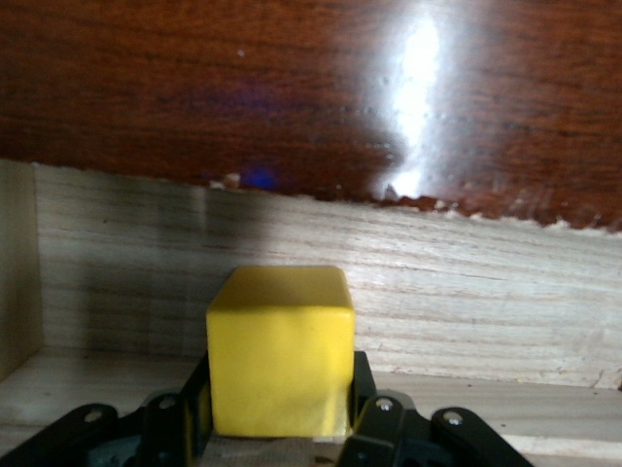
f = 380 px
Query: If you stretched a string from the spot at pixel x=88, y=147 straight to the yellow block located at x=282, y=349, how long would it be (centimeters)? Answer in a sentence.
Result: The distance separating the spot at pixel x=88, y=147 and the yellow block located at x=282, y=349 is roughly 8.4 centimetres.
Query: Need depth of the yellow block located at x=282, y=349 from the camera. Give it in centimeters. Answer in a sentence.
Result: The camera is separated from the yellow block located at x=282, y=349 by 12.7 centimetres.
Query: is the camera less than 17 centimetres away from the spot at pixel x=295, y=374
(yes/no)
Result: yes
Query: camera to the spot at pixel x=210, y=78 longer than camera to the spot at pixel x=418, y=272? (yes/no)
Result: no
